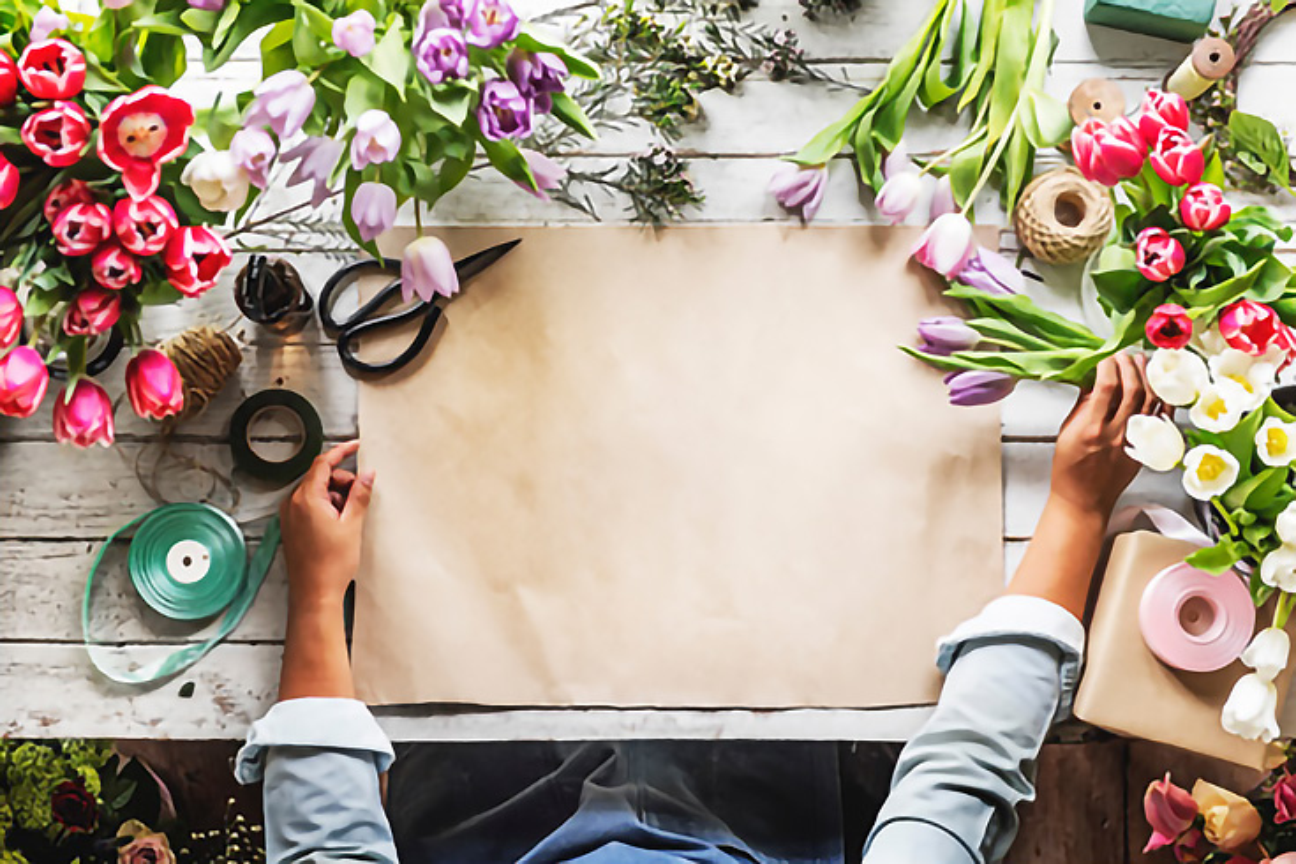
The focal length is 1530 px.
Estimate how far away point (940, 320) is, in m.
1.457
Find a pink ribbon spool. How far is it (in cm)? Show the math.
Position in the image: (1196, 618)
Endpoints: (1139, 607), (1254, 630)
Apparent size = sqrt((1254 - 1139)^2 + (630 - 607)^2) = 117 px
Real size: about 10.8 cm
Depth = focal length * real size / apparent size = 1530 * 10.8 / 117 = 141.2 cm
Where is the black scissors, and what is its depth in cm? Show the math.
Position in the image: (390, 320)
Endpoints: (332, 337), (521, 240)
Apparent size = sqrt((521 - 332)^2 + (337 - 240)^2) = 212 px
Real size: about 20.5 cm
Depth = focal length * real size / apparent size = 1530 * 20.5 / 212 = 147.9 cm
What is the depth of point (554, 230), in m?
1.486
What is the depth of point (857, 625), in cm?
147.6
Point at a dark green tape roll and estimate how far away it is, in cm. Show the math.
Position in the image: (265, 464)
Endpoints: (235, 466), (312, 406)
Apparent size = sqrt((312 - 235)^2 + (466 - 406)^2) = 98 px
Real size: about 9.5 cm
Depth = focal length * real size / apparent size = 1530 * 9.5 / 98 = 148.3 cm
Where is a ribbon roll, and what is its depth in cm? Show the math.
Position in the image: (184, 580)
Endpoints: (94, 663), (277, 519)
Apparent size = sqrt((277 - 94)^2 + (663 - 519)^2) = 233 px
Real size: about 22.5 cm
Depth = focal length * real size / apparent size = 1530 * 22.5 / 233 = 147.7 cm
